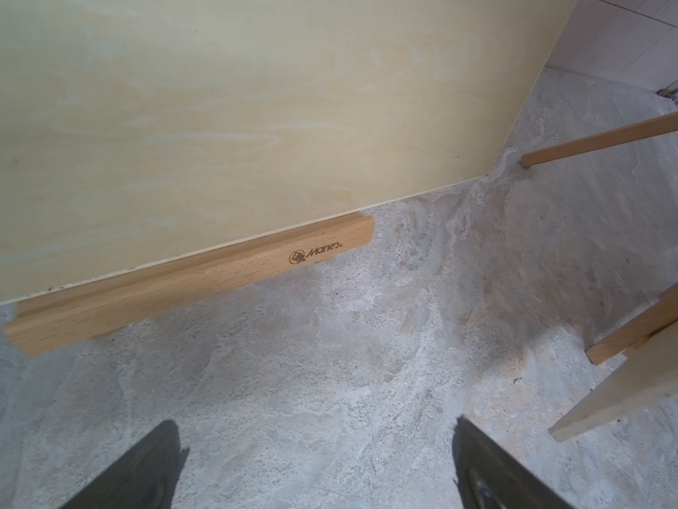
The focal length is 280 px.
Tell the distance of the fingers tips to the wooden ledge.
Roughly 9.6 centimetres.
